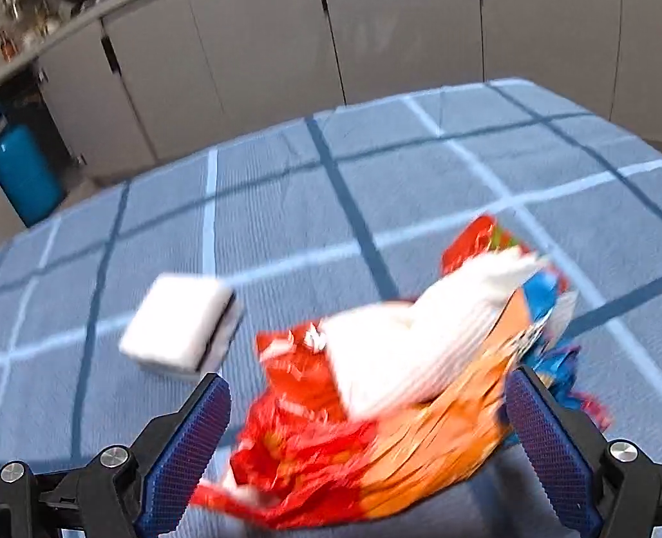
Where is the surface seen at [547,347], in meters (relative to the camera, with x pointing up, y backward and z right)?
(-0.031, -0.139, 0.085)

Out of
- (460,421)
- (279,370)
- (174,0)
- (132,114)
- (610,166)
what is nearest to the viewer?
(460,421)

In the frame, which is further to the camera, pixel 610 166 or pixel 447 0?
pixel 447 0

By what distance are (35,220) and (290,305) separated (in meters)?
1.754

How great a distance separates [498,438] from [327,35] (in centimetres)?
114.6

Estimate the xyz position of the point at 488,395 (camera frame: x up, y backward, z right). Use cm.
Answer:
(-4.5, -12.7, 5.5)

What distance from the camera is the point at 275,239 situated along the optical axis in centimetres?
26.8

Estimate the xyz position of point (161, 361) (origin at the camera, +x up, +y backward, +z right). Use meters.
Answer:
(-0.047, -0.187, -0.087)

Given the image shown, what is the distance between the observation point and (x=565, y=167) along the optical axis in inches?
10.50

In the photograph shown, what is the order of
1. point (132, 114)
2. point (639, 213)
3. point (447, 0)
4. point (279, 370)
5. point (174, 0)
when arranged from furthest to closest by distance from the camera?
point (132, 114)
point (174, 0)
point (447, 0)
point (639, 213)
point (279, 370)

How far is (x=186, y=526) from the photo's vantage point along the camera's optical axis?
14.5 centimetres

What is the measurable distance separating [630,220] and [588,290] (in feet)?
0.267

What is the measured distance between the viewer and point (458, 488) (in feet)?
0.453

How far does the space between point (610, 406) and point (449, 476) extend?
0.087 meters

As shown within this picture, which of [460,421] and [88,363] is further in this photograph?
[88,363]

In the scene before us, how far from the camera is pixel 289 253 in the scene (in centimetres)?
25.5

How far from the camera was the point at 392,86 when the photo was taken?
3.567ft

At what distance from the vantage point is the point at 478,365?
131mm

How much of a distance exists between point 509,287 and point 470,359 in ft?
0.119

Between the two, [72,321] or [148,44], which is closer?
[72,321]

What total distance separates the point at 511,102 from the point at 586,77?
862 millimetres

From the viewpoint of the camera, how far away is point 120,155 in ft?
4.834

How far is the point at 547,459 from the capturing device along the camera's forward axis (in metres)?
0.077
